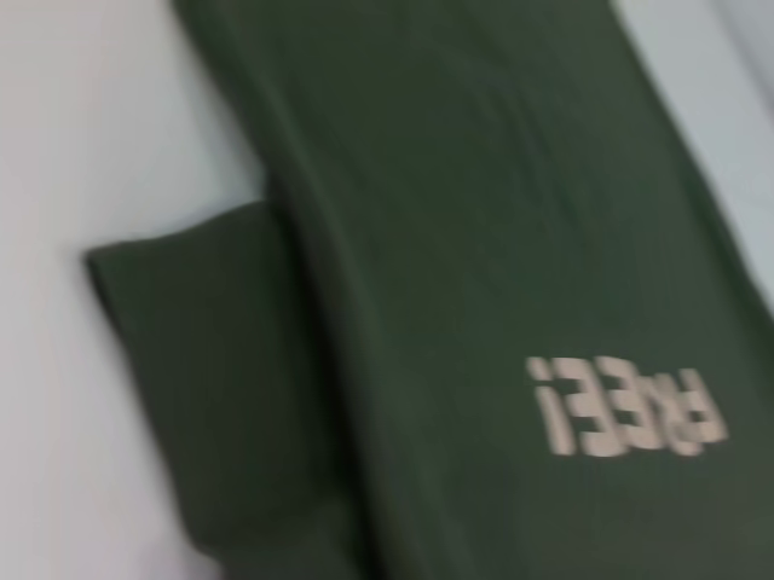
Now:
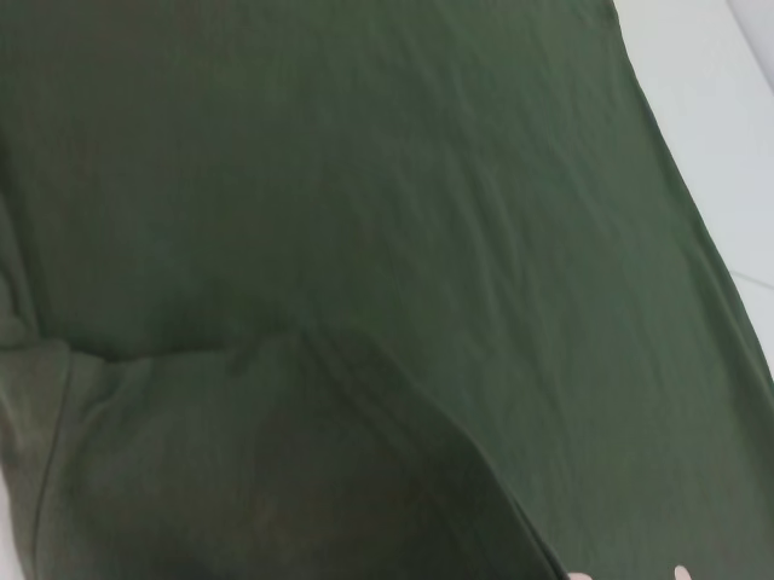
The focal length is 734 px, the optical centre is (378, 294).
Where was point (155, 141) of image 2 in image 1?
[323, 48]
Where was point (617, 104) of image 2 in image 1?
[615, 39]
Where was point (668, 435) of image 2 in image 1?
[669, 284]
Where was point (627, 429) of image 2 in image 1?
[641, 276]
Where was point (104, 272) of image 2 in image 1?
[315, 132]
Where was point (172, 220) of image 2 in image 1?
[343, 102]
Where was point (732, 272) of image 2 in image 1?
[709, 177]
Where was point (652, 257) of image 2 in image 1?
[650, 159]
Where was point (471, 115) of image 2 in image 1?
[513, 41]
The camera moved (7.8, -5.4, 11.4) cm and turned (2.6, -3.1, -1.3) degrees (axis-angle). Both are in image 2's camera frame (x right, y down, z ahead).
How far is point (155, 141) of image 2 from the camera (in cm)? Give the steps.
Match in image 1: (323, 48)
Lens distortion: small
Without the rotation = (323, 48) rotated by (-2.6, 3.1, 1.3) degrees = (368, 84)
Disparity in x = 368 - 155 = 213 px
Pixels from centre = 368 - 378 = -10 px
Depth = (focal length × move right - pixels from centre × move ahead) / disparity = (734 × 7.8 - (-10) × 11.4) / 213 = (5725.2 - (-114)) / 213 = 5839.2 / 213 = 27.4 cm
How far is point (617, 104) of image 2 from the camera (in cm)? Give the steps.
Match in image 1: (615, 39)
Lens distortion: small
Without the rotation = (615, 39) rotated by (-2.6, 3.1, 1.3) degrees = (661, 77)
Disparity in x = 661 - 617 = 44 px
Pixels from centre = 661 - 378 = 283 px
Depth = (focal length × move right - pixels from centre × move ahead) / disparity = (734 × 7.8 - 283 × 11.4) / 44 = (5725.2 - 3226.2) / 44 = 2499 / 44 = 56.8 cm
